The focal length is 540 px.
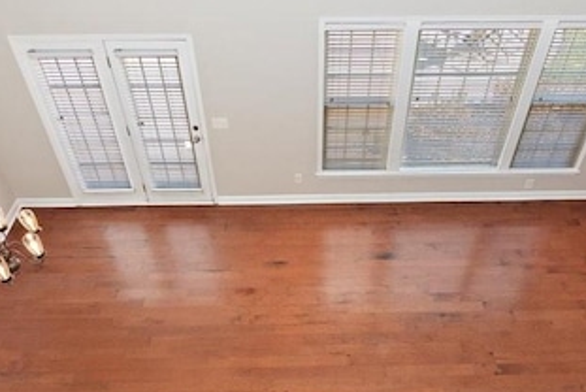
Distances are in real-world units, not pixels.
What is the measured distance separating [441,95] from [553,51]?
3.39ft

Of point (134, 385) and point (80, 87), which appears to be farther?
point (80, 87)

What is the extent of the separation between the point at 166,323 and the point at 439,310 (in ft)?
8.27

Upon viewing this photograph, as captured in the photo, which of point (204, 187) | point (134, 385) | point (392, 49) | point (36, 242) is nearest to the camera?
point (36, 242)

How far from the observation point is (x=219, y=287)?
5.24m

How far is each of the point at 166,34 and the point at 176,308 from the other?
2.44 meters

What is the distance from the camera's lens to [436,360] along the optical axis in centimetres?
446

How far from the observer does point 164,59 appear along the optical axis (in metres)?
5.27

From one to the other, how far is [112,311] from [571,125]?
4897 millimetres

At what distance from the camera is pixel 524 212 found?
6.02 meters

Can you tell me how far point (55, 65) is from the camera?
17.5 feet

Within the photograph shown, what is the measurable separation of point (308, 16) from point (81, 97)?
2.32 metres

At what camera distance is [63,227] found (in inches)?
236

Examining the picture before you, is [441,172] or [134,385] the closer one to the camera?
[134,385]

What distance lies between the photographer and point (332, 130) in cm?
571

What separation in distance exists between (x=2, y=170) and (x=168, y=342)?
111 inches

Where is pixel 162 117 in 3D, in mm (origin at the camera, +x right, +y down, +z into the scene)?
(-1288, -747, 5636)

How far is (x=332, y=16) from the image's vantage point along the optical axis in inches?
195

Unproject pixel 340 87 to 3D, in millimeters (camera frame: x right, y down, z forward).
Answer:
(460, -1012, 5437)

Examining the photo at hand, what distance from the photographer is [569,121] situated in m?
5.59

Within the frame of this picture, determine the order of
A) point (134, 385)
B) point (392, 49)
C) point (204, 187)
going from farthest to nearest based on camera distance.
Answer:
point (204, 187) > point (392, 49) > point (134, 385)

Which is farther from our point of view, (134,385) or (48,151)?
(48,151)

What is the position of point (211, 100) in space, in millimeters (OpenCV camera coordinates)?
(-774, -885, 5463)
